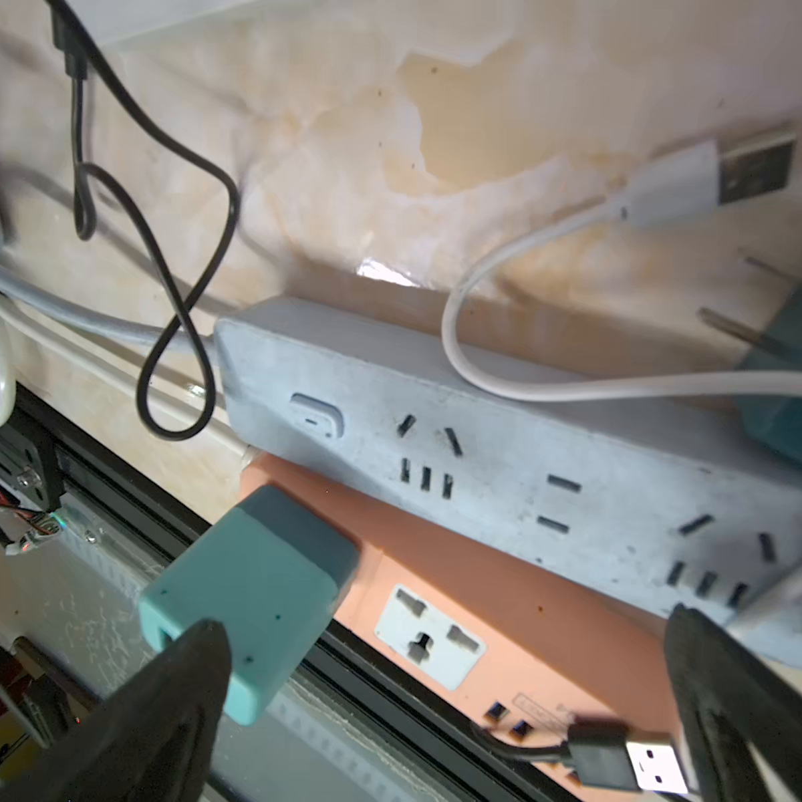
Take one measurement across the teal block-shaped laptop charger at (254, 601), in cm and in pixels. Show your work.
True span: about 4.3 cm
Edge pixels: (188, 549), (311, 646)
Span in the image = sqrt((311 - 188)^2 + (646 - 549)^2) = 157 px
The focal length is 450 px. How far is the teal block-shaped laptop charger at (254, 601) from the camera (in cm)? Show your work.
Distance = focal length * true span / span in the image = 450 * 4.3 / 157 = 12.3 cm
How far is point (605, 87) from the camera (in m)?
0.097
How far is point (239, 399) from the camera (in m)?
0.146
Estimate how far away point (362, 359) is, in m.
0.120
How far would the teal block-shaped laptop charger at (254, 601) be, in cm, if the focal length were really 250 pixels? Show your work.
Distance = focal length * true span / span in the image = 250 * 4.3 / 157 = 6.8 cm
